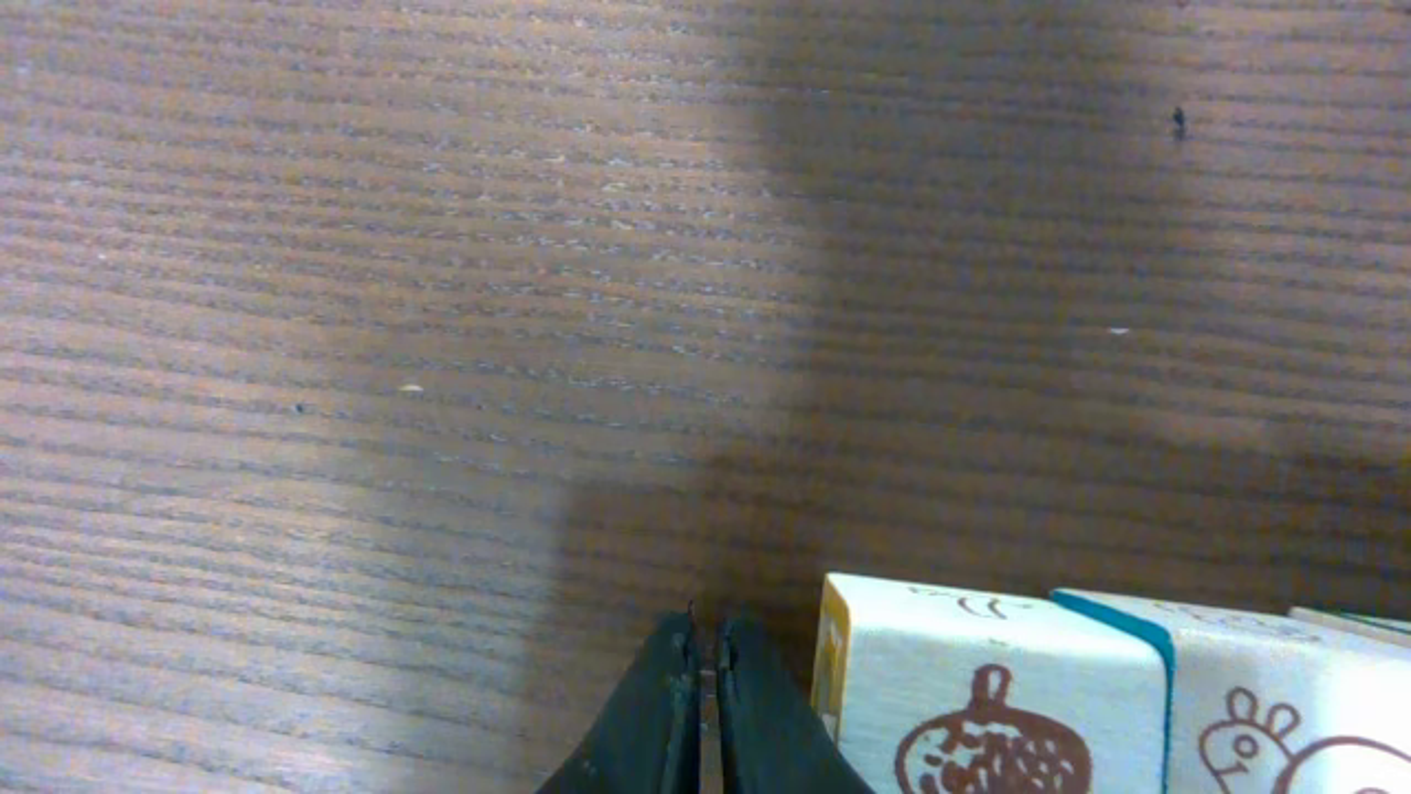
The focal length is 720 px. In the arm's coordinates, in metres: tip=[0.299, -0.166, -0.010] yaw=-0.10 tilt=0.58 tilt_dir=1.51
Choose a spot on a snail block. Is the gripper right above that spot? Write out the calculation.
Snail block: pixel (1326, 618)
Spot straight below the gripper: (706, 644)
Error right in the image ≈ 0.080 m
Error up in the image ≈ 0.006 m
Image right, in the arm's axes = (cos(yaw), sin(yaw)) = (cos(-0.10), sin(-0.10)) = (0.995, -0.100)
Image up, in the arm's axes = (-sin(yaw), cos(yaw)) = (0.100, 0.995)
Move = error right · image right + error up · image up = 0.080 · (0.995, -0.100) + 0.006 · (0.100, 0.995) = (0.080, -0.002) m
Goal = tip + move = (0.299, -0.166) + (0.080, -0.002) = (0.379, -0.168) m
Length of the move = √(0.080² + (-0.002)²) = 0.080 m
Lined up (within 0.02 m)? 0.080 ≥ 0.02, so no
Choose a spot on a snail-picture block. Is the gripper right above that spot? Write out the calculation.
Snail-picture block: pixel (986, 693)
Spot straight below the gripper: (706, 644)
Error right in the image ≈ 0.029 m
Error up in the image ≈ 0.002 m
Image right, in the arm's axes = (cos(yaw), sin(yaw)) = (cos(-0.10), sin(-0.10)) = (0.995, -0.100)
Image up, in the arm's axes = (-sin(yaw), cos(yaw)) = (0.100, 0.995)
Move = error right · image right + error up · image up = 0.029 · (0.995, -0.100) + 0.002 · (0.100, 0.995) = (0.029, -0.001) m
Goal = tip + move = (0.299, -0.166) + (0.029, -0.001) = (0.328, -0.167) m
Length of the move = √(0.029² + (-0.001)²) = 0.029 m
Lined up (within 0.02 m)? 0.029 ≥ 0.02, so no
